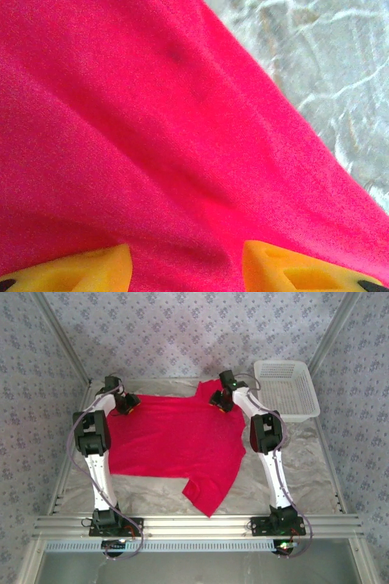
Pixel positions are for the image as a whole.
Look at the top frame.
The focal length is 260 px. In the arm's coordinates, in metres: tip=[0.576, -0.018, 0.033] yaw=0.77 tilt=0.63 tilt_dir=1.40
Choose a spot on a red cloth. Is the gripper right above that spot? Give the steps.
Red cloth: pixel (131, 131)
Going straight down, the gripper lands at: (175, 247)
Error right in the image ≈ -0.016 m
Error up in the image ≈ 0.044 m
Image right, in the arm's axes = (cos(yaw), sin(yaw)) = (cos(0.77), sin(0.77)) = (0.718, 0.696)
Image up, in the arm's axes = (-sin(yaw), cos(yaw)) = (-0.696, 0.718)
Move = error right × image right + error up × image up = -0.016 × (0.718, 0.696) + 0.044 × (-0.696, 0.718) = (-0.042, 0.020) m
Goal = tip + move = (0.576, -0.018) + (-0.042, 0.020) = (0.534, 0.002) m
Length of the move = √((-0.042)² + 0.020²) = 0.047 m
Lined up (within 0.02 m)? 0.047 ≥ 0.02, so no
